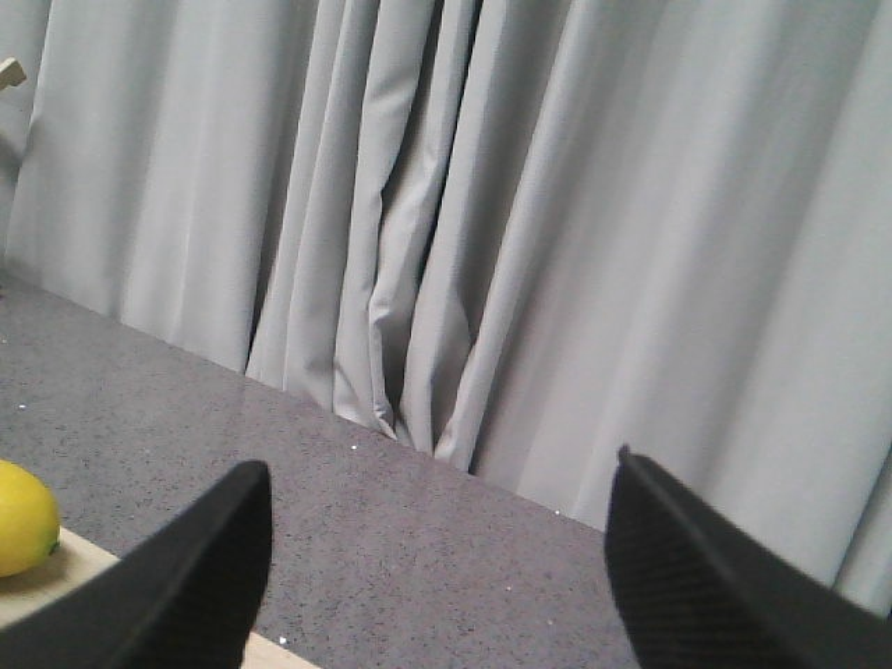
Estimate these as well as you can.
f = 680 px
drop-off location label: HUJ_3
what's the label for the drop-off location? the drop-off location label is HUJ_3.
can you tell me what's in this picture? a yellow lemon-like object sits on a light wooden-looking board at the left, on a dark speckled surface with a pale grey curtain behind it and two dark, blurry gripper fingers in front.
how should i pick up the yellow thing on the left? grip it gently around its sides, since it's rounded and could roll away.
Find the left/right offset of the lemon at (21,519) relative to the tips of the gripper. Round it. 24 cm to the left
Suppose you drive the end effector forward by 11 cm. Would you still come up short of the lemon at (21,519)? (yes/no) Yes
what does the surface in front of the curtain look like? it's a dark grey, speckled surface.
